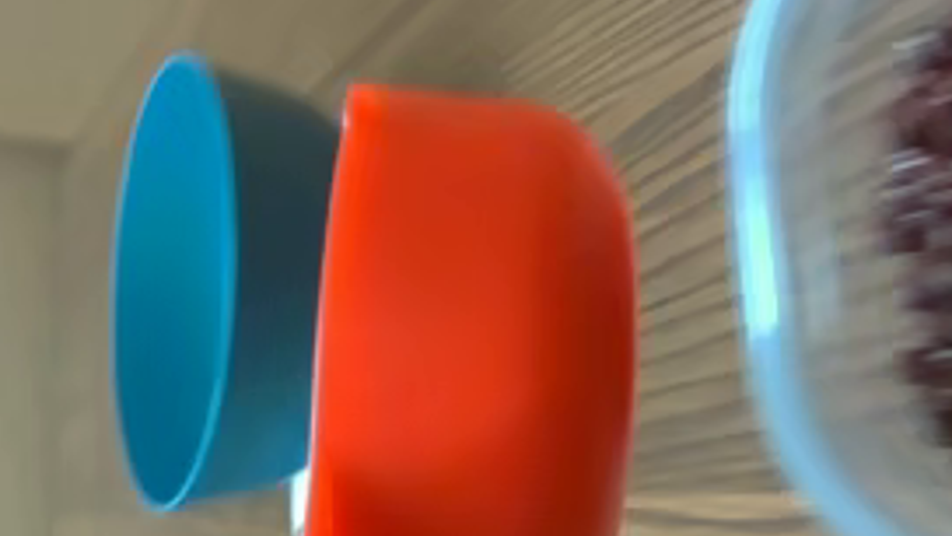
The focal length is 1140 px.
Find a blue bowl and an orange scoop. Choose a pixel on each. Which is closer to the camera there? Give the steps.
Blue bowl: at (180, 218), depth ≈ 48.6 cm
Orange scoop: at (414, 408), depth ≈ 9.7 cm
Compare the depths: 9.7 < 48.6
Answer: orange scoop
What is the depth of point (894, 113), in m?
0.20
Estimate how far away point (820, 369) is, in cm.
18.3
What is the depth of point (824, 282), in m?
0.19
